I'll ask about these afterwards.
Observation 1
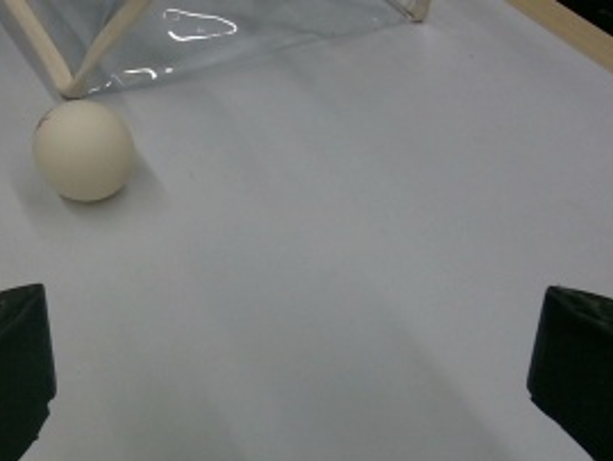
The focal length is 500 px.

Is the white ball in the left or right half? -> Left
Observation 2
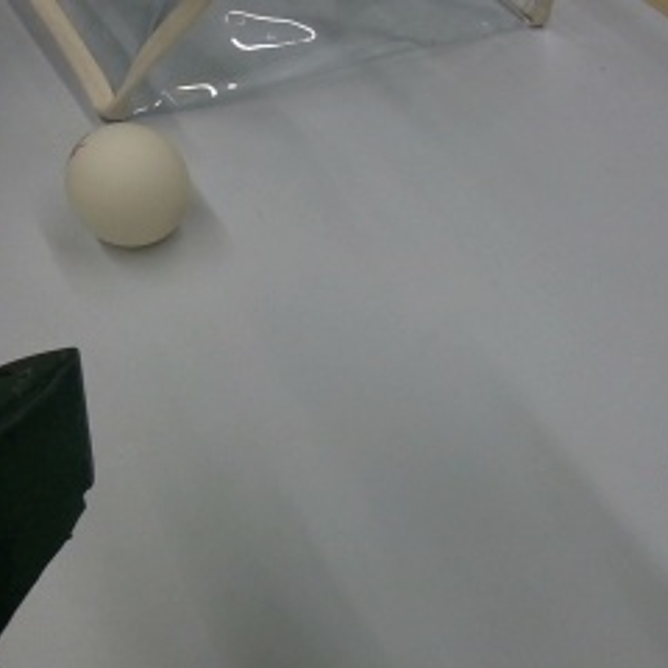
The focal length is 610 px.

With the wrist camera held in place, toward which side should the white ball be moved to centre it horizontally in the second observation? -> Right
